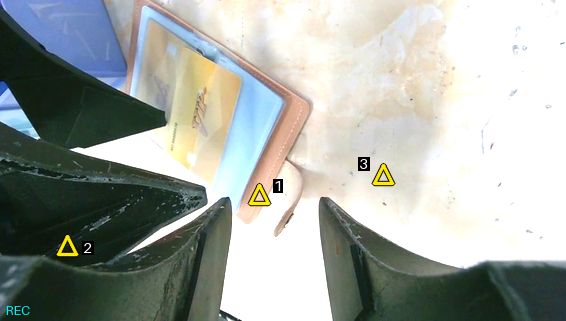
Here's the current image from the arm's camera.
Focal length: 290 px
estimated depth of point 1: 210 millimetres
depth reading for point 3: 160 millimetres
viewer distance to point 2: 118 millimetres
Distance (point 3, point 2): 153 millimetres
